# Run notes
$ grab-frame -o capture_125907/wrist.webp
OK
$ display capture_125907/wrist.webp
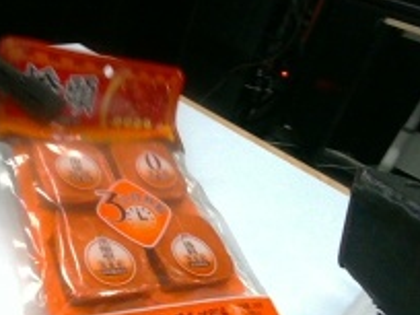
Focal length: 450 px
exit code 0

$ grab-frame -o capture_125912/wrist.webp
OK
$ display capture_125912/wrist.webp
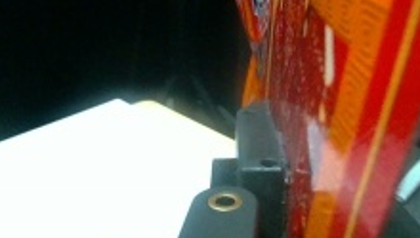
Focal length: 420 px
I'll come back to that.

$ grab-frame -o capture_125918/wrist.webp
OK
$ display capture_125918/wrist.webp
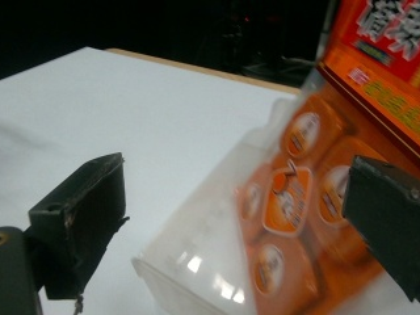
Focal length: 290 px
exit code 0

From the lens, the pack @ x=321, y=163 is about 188 millimetres away.
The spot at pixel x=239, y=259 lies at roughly 266 millimetres from the camera.
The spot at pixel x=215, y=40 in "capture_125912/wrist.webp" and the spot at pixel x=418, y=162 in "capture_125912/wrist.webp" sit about 999 millimetres from each other.
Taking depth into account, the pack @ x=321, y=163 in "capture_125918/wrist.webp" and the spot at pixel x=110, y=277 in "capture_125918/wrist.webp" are 203 millimetres apart.
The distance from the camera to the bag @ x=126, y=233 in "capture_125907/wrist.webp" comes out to 310 millimetres.
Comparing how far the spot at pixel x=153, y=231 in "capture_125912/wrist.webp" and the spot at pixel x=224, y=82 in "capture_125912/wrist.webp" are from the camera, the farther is the spot at pixel x=224, y=82 in "capture_125912/wrist.webp".
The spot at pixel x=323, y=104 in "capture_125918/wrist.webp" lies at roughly 206 millimetres from the camera.
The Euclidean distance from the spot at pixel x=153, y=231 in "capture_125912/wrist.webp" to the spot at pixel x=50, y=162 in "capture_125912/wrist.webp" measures 236 millimetres.
